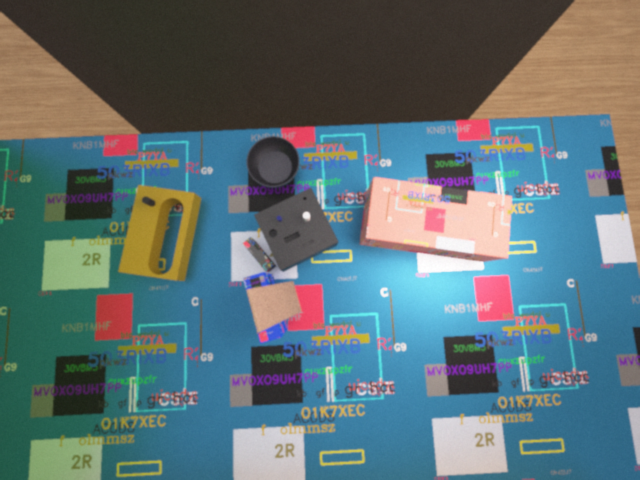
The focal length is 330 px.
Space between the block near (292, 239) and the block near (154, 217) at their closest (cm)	12
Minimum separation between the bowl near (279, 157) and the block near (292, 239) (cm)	3
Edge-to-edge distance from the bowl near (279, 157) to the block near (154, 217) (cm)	10
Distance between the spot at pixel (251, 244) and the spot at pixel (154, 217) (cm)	18
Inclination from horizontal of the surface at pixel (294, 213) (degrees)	0
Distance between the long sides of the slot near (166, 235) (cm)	4
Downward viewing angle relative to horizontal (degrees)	82
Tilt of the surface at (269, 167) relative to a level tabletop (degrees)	0
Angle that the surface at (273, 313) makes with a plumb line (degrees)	15
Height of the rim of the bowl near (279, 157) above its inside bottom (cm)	3
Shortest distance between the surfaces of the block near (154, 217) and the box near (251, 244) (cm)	10
